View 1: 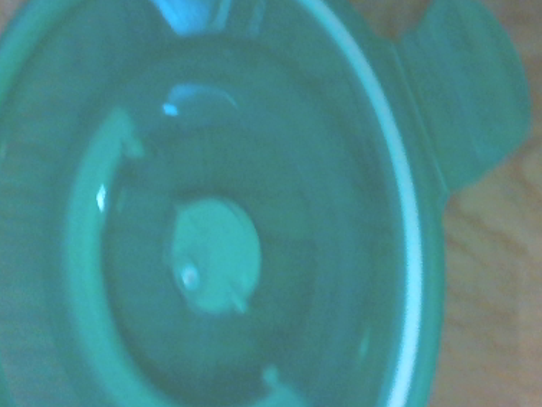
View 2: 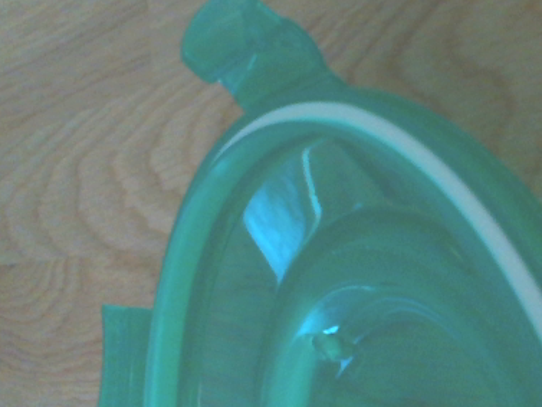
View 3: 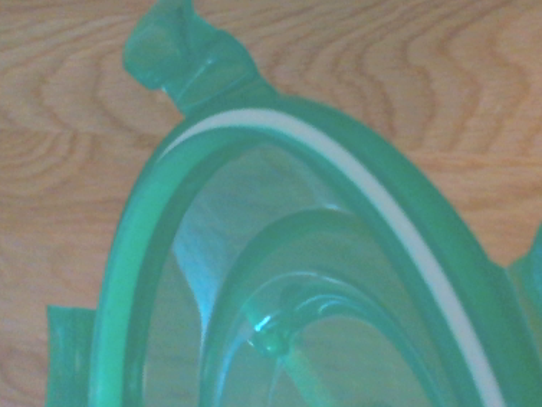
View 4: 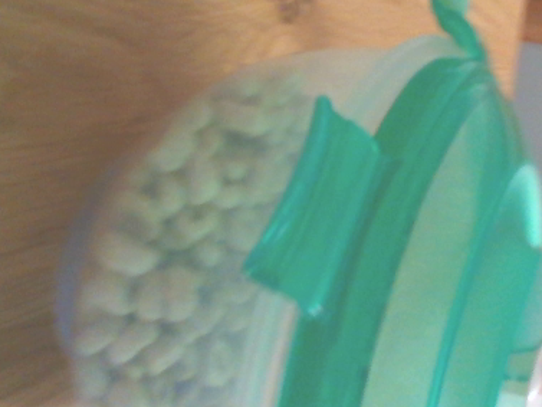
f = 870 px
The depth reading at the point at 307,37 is 12 in.
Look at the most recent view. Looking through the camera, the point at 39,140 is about 8 in away.
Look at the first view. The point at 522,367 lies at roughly 7 in from the camera.
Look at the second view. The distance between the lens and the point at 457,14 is 6 in.
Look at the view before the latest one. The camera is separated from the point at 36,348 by 15 in.
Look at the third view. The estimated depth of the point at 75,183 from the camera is 14 in.
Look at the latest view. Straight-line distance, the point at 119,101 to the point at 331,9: 5 in.
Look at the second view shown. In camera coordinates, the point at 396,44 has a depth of 6 in.
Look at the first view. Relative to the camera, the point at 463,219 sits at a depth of 8 in.
